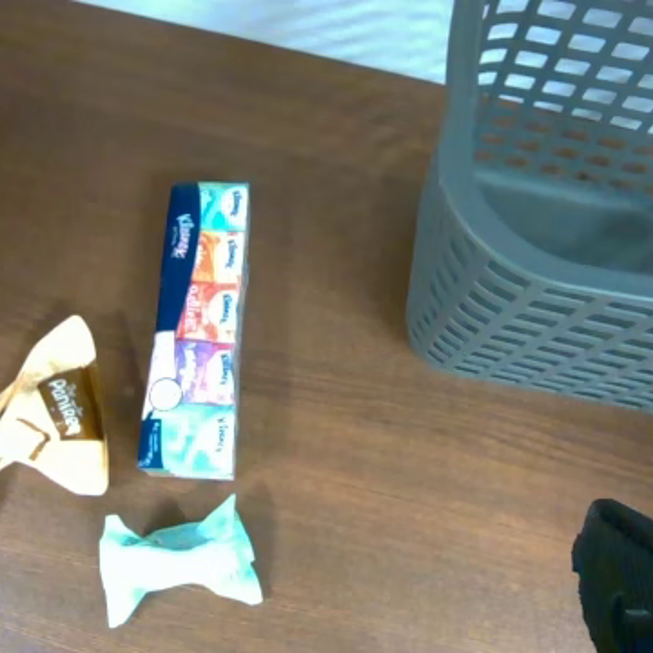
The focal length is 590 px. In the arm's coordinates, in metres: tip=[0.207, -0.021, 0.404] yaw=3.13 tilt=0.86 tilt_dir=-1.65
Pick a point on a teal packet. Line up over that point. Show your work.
Teal packet: at (191, 554)
Where the gripper would land: (251, 567)
Offset right in the image ≈ -0.045 m
Offset up in the image ≈ 0.007 m
Image right, in the arm's axes = (cos(yaw), sin(yaw)) = (cos(3.13), sin(3.13)) = (-1.000, 0.012)
Image up, in the arm's axes = (-sin(yaw), cos(yaw)) = (-0.012, -1.000)
Move = offset right * image right + offset up * image up = -0.045 * (-1.000, 0.012) + 0.007 * (-0.012, -1.000) = (0.045, -0.008) m
Target = tip + move = (0.207, -0.021) + (0.045, -0.008) = (0.252, -0.029) m
Length of the move = sqrt(0.045^2 + (-0.008)^2) = 0.046 m
Lined up before moving (within 0.02 m)? 0.046 >= 0.02, so no
